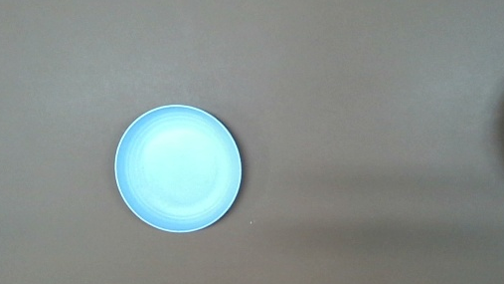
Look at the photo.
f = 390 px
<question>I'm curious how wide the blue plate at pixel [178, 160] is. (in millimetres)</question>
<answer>196</answer>
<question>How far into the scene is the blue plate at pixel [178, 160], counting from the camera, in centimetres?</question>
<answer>61.2</answer>
